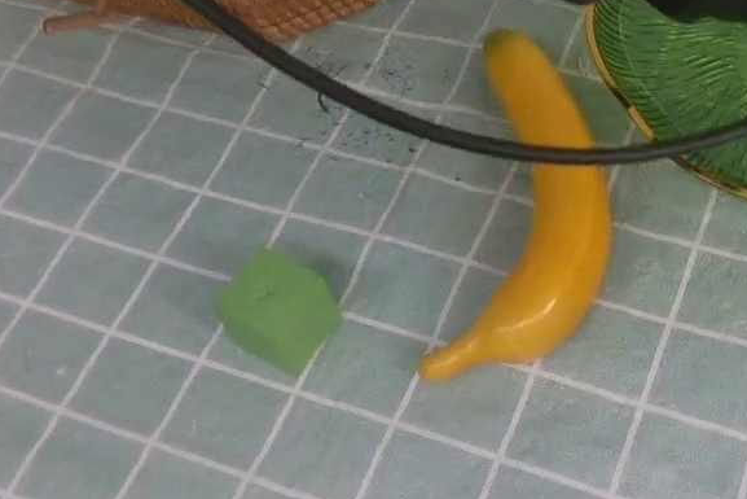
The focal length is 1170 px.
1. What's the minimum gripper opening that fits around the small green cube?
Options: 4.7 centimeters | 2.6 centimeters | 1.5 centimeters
4.7 centimeters
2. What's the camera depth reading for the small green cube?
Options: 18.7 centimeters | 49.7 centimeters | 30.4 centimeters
49.7 centimeters
